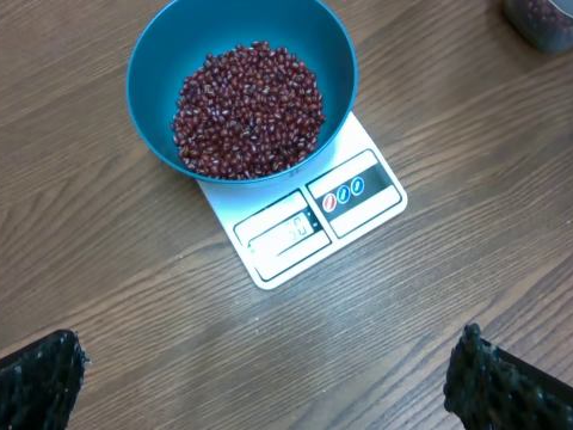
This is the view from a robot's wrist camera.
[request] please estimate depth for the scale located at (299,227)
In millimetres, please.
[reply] ~335 mm
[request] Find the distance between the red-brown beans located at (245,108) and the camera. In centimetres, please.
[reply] ~32.4 cm
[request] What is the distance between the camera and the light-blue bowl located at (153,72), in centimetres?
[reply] ~30.3 cm
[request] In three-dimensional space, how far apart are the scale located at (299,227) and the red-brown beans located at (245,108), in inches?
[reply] ~4.3 in
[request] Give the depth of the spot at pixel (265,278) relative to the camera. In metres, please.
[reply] ~0.327 m
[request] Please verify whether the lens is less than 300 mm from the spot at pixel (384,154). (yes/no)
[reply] No
